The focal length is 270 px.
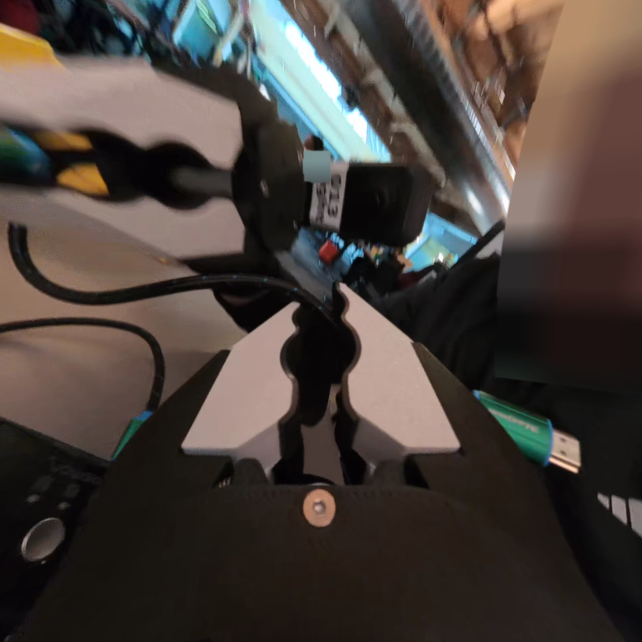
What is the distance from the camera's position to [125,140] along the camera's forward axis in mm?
87

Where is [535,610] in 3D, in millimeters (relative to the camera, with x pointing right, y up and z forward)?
(31, -41, 38)

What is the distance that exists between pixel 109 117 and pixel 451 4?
4730 millimetres

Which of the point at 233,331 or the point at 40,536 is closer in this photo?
the point at 40,536

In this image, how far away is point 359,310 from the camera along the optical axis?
113 mm

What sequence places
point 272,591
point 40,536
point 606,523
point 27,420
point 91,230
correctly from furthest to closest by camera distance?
point 606,523
point 27,420
point 40,536
point 91,230
point 272,591

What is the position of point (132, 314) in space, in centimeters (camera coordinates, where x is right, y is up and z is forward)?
(-21.5, 0.7, 30.8)

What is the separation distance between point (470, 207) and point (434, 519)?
539.4cm

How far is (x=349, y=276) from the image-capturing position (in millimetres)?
4212

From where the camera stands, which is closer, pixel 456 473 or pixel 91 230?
pixel 456 473

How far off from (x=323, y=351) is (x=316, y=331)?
0.049m

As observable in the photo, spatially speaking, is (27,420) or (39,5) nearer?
(27,420)

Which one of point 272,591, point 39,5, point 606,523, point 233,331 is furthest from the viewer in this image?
point 39,5

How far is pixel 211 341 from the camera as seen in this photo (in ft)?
1.222

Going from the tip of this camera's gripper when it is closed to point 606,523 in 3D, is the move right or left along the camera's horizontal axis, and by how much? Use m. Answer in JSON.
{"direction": "right", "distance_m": 0.231}

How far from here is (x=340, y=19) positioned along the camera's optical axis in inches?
162.37

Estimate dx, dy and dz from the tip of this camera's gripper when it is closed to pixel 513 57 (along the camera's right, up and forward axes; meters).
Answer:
(2.100, 2.860, 2.783)

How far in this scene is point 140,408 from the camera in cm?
24.7

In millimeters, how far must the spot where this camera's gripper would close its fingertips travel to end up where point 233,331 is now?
307

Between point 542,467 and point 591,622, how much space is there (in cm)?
28.6

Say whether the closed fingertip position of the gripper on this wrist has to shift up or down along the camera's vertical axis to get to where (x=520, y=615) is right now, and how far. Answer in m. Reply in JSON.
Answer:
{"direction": "down", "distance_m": 0.057}

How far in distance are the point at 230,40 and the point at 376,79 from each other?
2.605 meters

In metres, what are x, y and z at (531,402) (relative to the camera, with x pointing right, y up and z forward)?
(0.221, -0.085, 0.283)

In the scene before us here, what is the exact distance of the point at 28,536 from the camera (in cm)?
11.1

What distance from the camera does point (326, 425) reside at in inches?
16.91

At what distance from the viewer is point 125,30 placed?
9.555 feet

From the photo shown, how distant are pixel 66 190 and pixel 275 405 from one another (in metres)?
0.084
